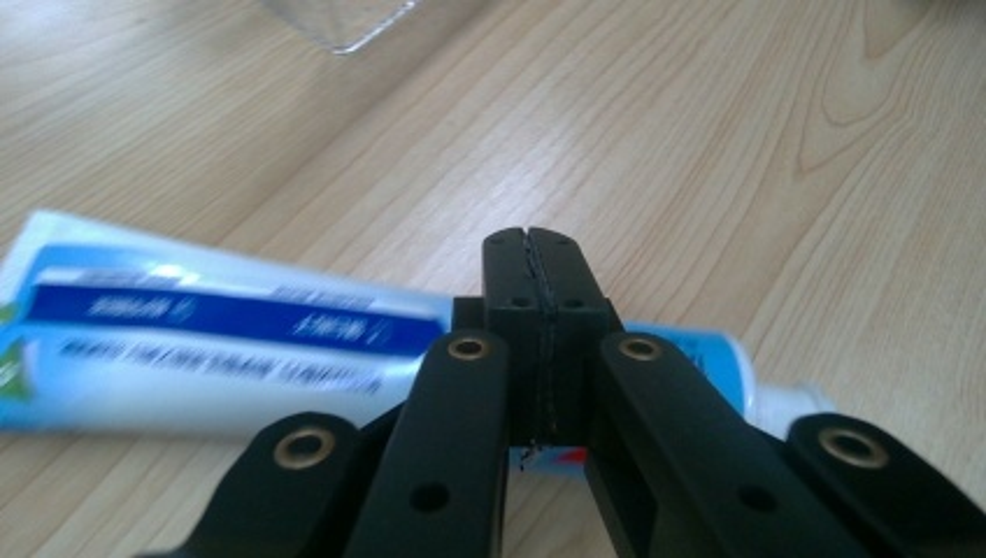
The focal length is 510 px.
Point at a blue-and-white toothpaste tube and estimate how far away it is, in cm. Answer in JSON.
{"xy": [175, 338], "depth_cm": 11.4}
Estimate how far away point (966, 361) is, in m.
0.152
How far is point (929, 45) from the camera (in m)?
0.204
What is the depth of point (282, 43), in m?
0.182
